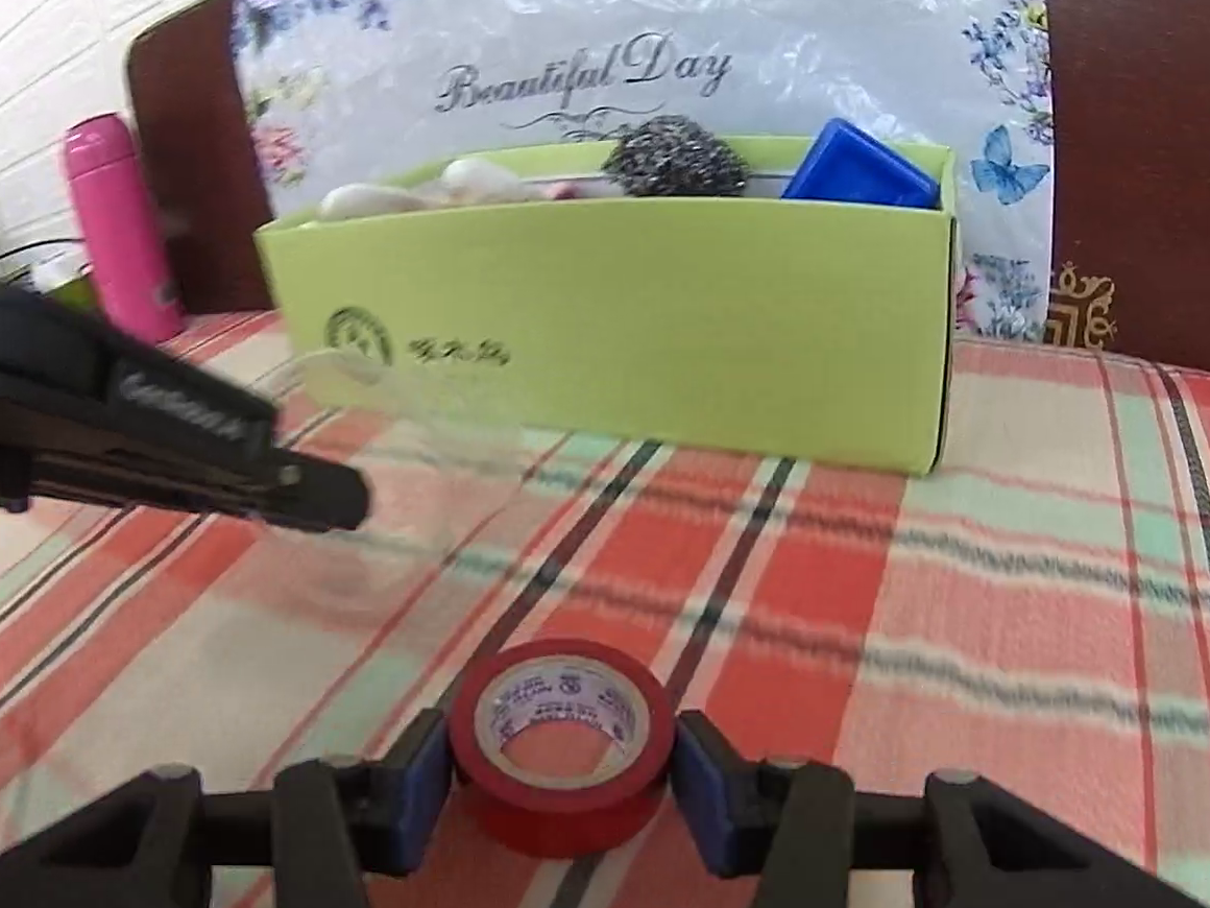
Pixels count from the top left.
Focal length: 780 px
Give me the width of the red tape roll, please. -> 1.3 in
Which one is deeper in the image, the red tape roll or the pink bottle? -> The pink bottle
